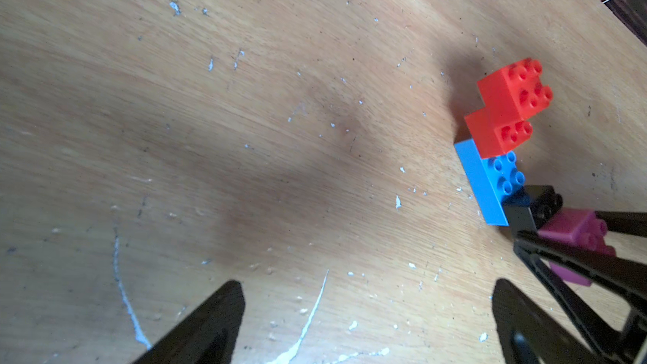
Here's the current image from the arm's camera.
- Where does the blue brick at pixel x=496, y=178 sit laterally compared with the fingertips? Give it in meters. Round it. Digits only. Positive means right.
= 0.10
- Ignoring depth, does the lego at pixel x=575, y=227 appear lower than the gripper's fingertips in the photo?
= no
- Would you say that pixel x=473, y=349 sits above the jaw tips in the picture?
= no
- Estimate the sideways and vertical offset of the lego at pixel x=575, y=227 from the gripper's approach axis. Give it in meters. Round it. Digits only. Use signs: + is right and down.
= 0.13, 0.03
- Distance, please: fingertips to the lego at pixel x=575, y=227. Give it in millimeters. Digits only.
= 149
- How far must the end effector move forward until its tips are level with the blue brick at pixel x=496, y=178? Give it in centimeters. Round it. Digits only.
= 9
